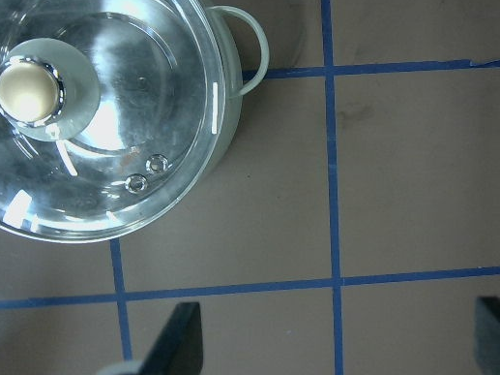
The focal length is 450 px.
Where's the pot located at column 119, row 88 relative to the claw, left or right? Should be left.
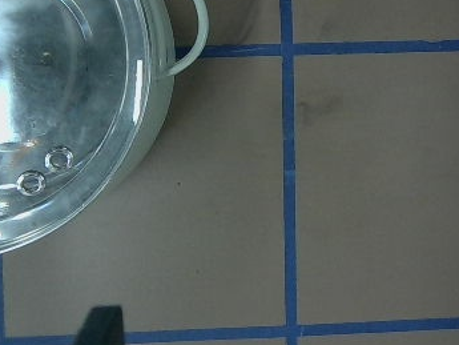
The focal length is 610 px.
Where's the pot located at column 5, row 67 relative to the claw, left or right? Should be left.
